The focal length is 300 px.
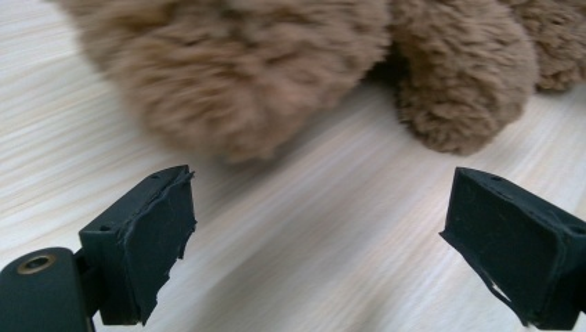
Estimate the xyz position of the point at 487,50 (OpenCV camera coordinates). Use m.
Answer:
(0.092, -0.055, 0.141)

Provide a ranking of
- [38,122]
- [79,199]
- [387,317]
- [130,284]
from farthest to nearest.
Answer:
[38,122], [79,199], [387,317], [130,284]

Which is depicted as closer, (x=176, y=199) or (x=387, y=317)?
(x=176, y=199)

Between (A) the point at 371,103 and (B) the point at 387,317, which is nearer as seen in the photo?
(B) the point at 387,317

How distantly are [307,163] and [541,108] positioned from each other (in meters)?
0.171

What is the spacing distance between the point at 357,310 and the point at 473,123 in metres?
0.110

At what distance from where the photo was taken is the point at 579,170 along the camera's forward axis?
0.551 feet

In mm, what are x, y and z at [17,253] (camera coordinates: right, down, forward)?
(-108, 34, 116)

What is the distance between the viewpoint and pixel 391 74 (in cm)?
21.2

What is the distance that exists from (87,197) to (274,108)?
4.05 inches

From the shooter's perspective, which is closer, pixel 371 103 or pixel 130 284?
pixel 130 284

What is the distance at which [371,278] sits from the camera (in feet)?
0.395

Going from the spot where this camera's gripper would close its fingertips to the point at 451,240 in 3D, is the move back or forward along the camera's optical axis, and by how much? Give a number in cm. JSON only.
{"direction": "back", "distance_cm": 2.6}

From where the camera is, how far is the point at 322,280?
119 millimetres

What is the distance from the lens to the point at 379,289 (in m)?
0.118

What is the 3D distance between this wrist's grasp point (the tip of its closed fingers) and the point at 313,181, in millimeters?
35

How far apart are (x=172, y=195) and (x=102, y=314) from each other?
0.094 ft

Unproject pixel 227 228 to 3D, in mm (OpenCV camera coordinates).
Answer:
(-28, 27, 130)

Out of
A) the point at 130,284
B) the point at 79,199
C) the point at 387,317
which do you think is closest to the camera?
the point at 130,284

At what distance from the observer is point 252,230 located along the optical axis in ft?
0.427

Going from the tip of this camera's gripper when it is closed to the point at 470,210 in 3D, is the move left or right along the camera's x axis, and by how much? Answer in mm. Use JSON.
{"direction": "right", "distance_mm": 37}

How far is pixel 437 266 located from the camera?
0.126 m

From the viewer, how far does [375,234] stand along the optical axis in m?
0.133

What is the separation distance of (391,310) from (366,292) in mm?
11

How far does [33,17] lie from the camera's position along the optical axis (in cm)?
22.2

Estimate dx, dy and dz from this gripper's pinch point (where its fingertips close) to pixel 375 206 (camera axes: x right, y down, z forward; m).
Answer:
(0.029, 0.012, 0.029)

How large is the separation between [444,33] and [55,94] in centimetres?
21.3
